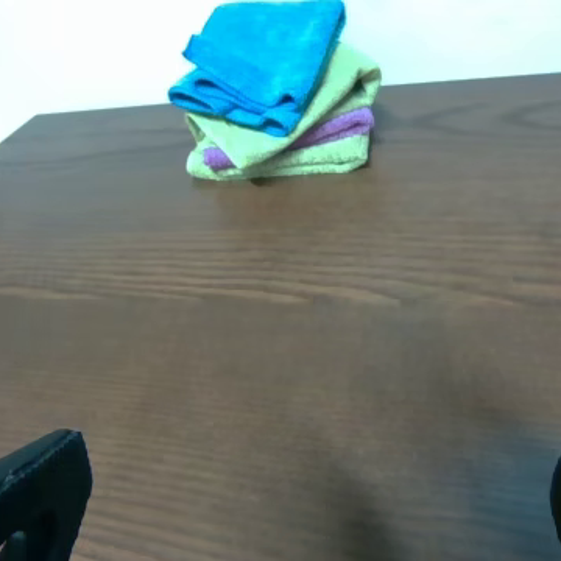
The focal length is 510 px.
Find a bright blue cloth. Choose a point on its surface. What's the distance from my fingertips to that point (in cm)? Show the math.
Where the fingertips would meet: pixel (312, 460), depth ≈ 9.5 cm
Bright blue cloth: pixel (259, 52), depth ≈ 42.9 cm
Forward = object depth - fingertip depth = 42.9 - 9.5 = 33.4 cm
Right of the fingertips ≈ -4.9 cm
Down from the fingertips ≈ -22.9 cm
Straight-line distance = √(forward² + right² + down²) = √(33.4² + (-4.9)² + (-22.9)²) = 40.8 cm
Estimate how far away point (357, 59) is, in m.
0.439
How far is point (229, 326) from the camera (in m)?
0.331
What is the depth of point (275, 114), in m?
0.404
